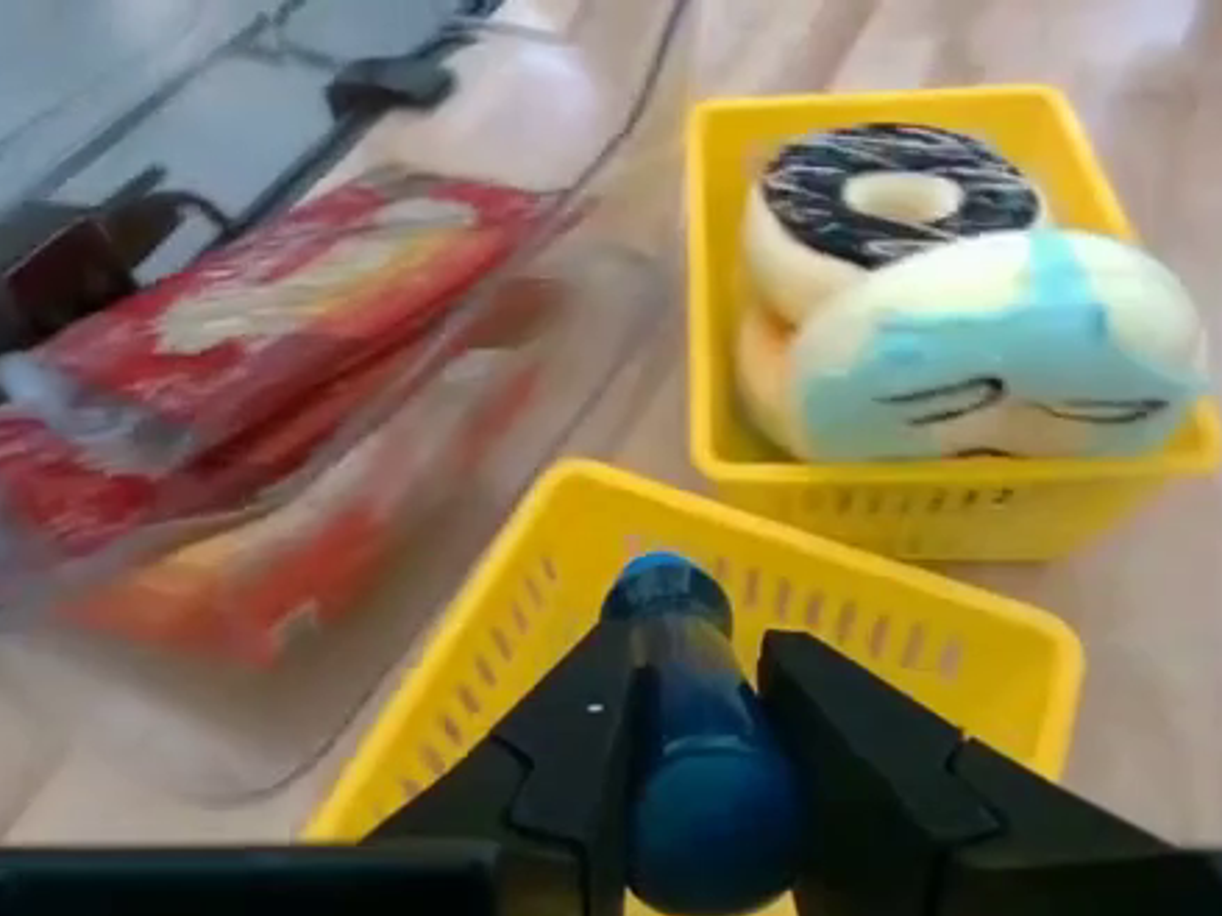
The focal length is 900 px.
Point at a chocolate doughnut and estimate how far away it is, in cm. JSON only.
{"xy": [894, 182], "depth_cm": 24.0}
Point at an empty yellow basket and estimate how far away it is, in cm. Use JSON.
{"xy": [970, 647], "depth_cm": 17.5}
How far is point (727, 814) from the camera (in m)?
0.08
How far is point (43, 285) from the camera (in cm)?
27.5
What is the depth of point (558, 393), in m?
0.28
